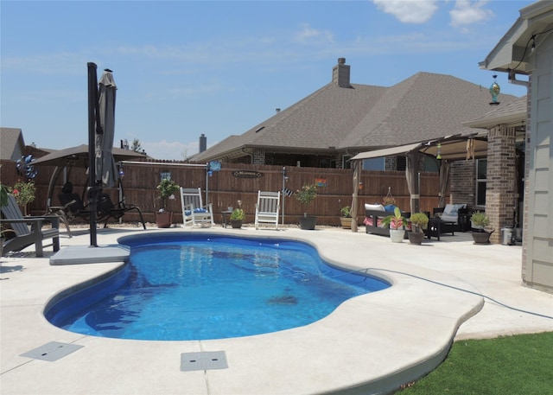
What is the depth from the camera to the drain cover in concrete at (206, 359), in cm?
280.3
